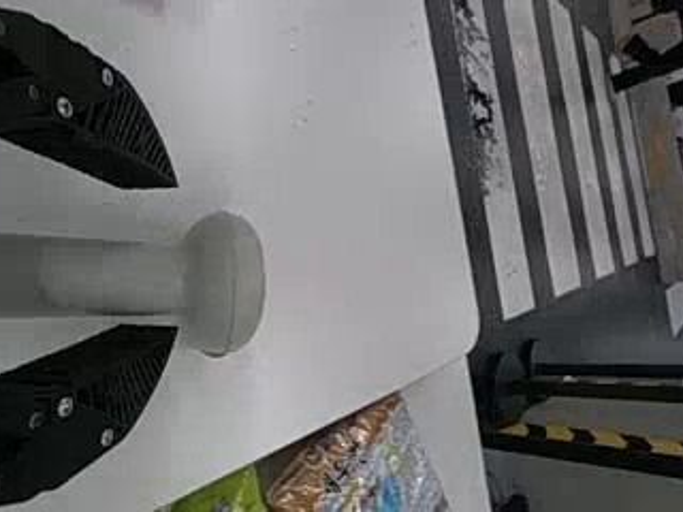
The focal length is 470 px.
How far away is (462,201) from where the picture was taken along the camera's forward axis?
212.5cm

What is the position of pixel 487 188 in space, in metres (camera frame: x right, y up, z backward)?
(0.723, 0.335, -2.331)

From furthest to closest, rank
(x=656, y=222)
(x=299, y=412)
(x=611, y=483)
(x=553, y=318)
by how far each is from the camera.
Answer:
(x=656, y=222) → (x=553, y=318) → (x=611, y=483) → (x=299, y=412)

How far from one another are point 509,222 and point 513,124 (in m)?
0.64

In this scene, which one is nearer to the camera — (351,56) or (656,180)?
(351,56)

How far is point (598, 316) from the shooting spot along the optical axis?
3.44 meters

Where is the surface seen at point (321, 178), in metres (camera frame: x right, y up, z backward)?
(-0.016, 0.058, -0.345)

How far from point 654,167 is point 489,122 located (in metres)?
4.38

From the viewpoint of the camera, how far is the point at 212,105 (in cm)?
28.2

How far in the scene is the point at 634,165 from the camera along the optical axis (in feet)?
16.85

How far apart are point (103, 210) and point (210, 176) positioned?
0.222 feet

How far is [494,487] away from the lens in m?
1.99

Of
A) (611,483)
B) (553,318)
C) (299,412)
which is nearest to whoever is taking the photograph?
(299,412)

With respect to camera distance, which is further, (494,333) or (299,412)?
(494,333)

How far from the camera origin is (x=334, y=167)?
0.36m

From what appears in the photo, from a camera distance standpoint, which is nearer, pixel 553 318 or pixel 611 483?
pixel 611 483

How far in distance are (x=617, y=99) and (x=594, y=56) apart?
0.80 m

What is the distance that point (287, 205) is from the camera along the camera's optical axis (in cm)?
31.8

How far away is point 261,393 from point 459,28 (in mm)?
2498

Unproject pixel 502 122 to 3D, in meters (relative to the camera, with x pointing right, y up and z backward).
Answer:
(0.890, 0.742, -2.599)

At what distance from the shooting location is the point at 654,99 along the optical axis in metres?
6.11

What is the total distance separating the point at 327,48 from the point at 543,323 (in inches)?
101.79

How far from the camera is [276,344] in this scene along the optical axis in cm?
29.6
